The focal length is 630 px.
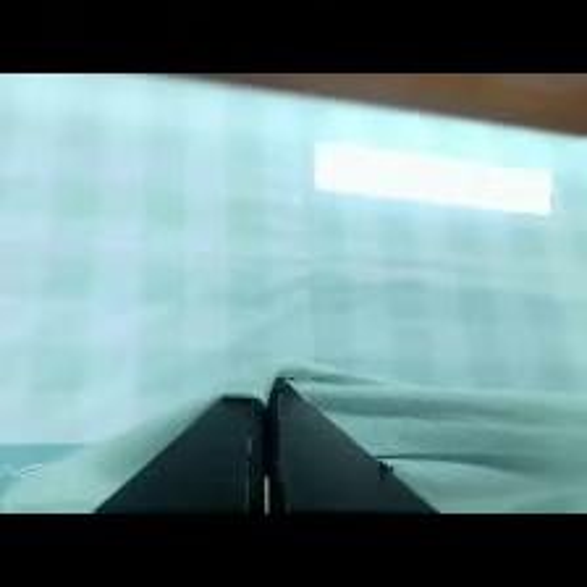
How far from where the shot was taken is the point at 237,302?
0.542m

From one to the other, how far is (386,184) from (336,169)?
0.175 ft

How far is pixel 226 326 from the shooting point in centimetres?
53.2

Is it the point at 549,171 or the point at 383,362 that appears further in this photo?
the point at 549,171

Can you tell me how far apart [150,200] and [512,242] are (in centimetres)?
36.8

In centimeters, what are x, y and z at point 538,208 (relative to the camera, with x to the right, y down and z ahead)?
(28.4, -10.2, 67.5)

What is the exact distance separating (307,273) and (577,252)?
0.309 metres

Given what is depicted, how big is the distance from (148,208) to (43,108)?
13.2 centimetres

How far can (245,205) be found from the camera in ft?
1.905

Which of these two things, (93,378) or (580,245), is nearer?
(93,378)

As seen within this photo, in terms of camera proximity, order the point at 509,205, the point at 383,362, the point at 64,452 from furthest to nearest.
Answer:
the point at 509,205
the point at 383,362
the point at 64,452

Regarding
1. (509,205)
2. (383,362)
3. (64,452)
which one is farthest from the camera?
(509,205)

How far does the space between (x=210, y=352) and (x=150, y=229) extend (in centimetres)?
12.1

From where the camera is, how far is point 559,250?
26.10 inches

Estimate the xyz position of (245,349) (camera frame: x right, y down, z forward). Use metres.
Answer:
(-0.024, 0.039, 0.528)

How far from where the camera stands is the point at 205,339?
1.716ft

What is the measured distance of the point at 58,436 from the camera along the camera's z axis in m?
0.466

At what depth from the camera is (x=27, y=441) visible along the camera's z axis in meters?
0.460

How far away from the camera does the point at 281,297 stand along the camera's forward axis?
556 millimetres

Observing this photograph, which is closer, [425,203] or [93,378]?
[93,378]

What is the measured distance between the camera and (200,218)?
22.18 inches

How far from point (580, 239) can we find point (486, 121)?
0.165 m

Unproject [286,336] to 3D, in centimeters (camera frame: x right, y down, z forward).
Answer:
(1.2, 2.9, 54.3)
